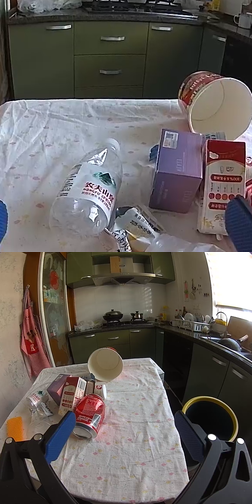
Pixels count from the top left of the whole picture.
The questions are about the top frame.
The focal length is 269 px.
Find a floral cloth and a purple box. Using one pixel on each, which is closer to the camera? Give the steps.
Floral cloth: pixel (46, 141), depth ≈ 46.7 cm
Purple box: pixel (176, 170), depth ≈ 29.7 cm
Comparison: 29.7 < 46.7
Closer: purple box
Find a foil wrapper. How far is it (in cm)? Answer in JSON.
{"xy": [130, 235], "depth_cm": 27.0}
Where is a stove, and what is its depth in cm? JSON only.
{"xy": [128, 6], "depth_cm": 171.0}
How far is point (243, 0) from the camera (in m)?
1.751
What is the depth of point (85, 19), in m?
1.507
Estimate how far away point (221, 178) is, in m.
0.302
